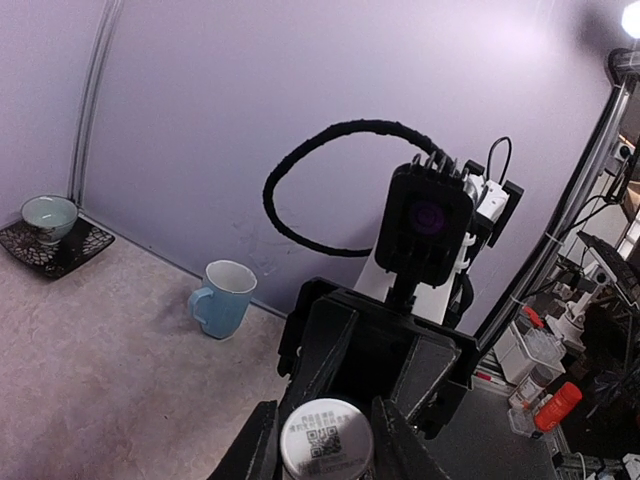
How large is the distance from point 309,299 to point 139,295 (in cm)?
49.0

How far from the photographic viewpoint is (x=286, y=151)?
639 millimetres

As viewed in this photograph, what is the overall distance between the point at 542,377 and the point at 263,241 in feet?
2.151

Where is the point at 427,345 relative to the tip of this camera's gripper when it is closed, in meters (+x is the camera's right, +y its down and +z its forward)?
(0.045, -0.005, 0.049)

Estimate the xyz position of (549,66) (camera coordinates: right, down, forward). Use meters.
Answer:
(0.412, -0.314, 0.490)

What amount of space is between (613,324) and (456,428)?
11.851 feet

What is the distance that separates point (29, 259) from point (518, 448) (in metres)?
0.980

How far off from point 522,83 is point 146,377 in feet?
2.513

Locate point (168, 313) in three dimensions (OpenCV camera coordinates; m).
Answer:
(-0.259, 0.124, 0.554)

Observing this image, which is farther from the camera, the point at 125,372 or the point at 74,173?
the point at 74,173

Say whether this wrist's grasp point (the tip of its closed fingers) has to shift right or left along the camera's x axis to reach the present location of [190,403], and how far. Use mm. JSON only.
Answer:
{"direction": "left", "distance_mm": 178}

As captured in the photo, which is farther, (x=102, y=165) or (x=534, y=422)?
(x=102, y=165)

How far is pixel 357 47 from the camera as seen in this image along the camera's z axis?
54.8 centimetres

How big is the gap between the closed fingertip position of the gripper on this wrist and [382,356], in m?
0.069

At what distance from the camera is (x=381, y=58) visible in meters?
0.549

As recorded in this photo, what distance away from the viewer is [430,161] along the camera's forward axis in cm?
13.4

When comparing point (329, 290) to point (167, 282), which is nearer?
point (329, 290)

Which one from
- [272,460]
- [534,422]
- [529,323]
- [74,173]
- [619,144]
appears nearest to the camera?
[272,460]

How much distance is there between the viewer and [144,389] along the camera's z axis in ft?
1.339

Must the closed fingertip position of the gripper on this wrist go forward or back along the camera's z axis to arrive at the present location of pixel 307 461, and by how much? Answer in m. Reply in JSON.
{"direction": "back", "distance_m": 0.017}

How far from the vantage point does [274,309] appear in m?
0.707

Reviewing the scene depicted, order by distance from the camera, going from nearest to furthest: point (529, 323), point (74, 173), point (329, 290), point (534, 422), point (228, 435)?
point (329, 290), point (228, 435), point (534, 422), point (74, 173), point (529, 323)

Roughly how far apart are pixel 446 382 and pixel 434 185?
96 mm

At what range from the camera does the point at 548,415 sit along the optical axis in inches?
21.93

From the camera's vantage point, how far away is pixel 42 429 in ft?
0.922

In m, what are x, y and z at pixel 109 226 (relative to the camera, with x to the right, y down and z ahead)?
(-0.529, -0.035, 0.775)

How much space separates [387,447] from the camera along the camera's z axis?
0.070 m
